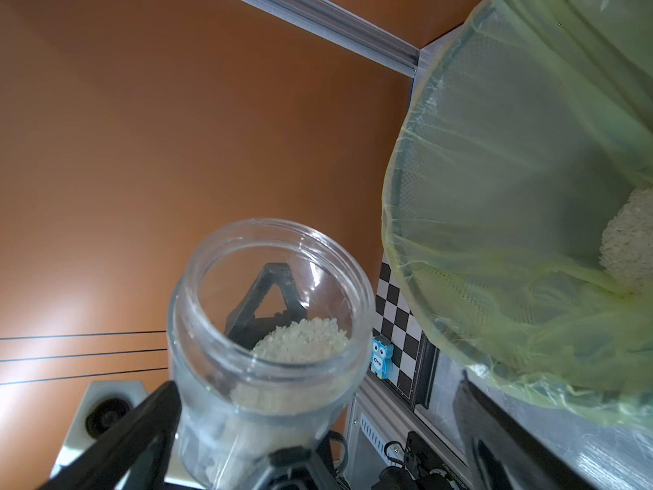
In the tool frame, the up-or-down offset from the tool line to the thin crinkled green bag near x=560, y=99 is 83 millimetres up.
The thin crinkled green bag is positioned to the gripper's right.
The photo places the thin crinkled green bag at a depth of 220 millimetres.
